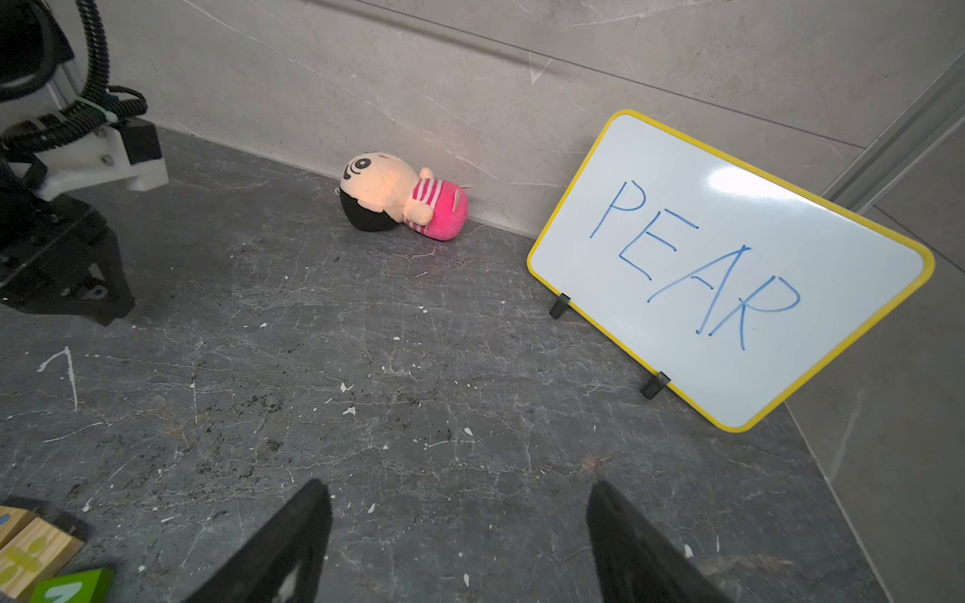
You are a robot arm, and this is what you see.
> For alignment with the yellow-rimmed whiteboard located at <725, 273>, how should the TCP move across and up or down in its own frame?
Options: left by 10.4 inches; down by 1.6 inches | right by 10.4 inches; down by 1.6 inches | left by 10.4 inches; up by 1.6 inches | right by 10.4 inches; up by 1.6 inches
right by 10.4 inches; down by 1.6 inches
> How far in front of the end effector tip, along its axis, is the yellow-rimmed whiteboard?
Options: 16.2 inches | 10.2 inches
10.2 inches
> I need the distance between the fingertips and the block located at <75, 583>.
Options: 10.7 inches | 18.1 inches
10.7 inches
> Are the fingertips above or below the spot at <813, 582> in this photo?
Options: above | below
above
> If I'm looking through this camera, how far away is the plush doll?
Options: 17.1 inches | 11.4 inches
17.1 inches
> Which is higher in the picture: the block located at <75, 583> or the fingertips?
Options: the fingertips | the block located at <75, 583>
the fingertips
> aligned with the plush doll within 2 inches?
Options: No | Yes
No
